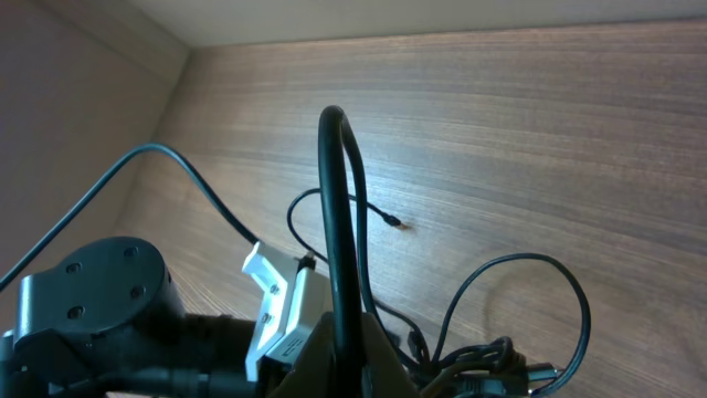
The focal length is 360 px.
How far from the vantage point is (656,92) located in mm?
362

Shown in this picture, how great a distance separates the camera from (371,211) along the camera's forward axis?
0.503 metres

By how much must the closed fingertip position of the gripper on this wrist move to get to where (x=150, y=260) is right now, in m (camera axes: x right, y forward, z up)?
(-0.109, 0.101, 0.001)

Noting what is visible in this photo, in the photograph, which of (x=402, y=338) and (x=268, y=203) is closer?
(x=402, y=338)

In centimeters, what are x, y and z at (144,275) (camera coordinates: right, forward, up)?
(-10.9, 18.9, -4.1)

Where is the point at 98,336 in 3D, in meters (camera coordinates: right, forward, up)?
(-0.122, 0.172, -0.067)

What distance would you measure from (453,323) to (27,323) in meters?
0.366

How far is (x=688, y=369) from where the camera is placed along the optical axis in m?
0.295

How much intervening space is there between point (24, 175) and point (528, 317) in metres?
0.944

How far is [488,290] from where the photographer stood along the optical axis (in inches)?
15.47

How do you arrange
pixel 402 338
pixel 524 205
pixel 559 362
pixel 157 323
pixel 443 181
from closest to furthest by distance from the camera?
pixel 157 323 → pixel 559 362 → pixel 524 205 → pixel 402 338 → pixel 443 181

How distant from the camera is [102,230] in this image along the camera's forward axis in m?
0.878

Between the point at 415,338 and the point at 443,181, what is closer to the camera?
the point at 415,338

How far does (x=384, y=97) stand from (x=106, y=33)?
67.2 cm

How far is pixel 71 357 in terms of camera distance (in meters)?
0.184

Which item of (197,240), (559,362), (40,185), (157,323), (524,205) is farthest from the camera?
(40,185)

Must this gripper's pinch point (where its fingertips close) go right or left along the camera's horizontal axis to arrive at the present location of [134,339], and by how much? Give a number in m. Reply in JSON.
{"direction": "left", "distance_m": 0.112}

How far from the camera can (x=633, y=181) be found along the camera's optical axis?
350mm

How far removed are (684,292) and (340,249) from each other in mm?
377

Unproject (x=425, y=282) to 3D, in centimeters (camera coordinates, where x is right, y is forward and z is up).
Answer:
(9.2, 43.3, -10.2)

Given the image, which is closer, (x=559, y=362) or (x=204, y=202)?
(x=559, y=362)

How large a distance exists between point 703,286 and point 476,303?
0.623ft

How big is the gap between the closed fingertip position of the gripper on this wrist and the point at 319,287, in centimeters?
11.1

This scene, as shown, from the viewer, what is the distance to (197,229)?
708 mm

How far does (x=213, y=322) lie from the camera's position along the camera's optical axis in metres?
0.242

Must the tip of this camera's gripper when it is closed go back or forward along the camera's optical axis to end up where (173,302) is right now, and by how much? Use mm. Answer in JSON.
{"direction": "forward", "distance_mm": 113}

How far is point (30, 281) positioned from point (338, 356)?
19.5cm
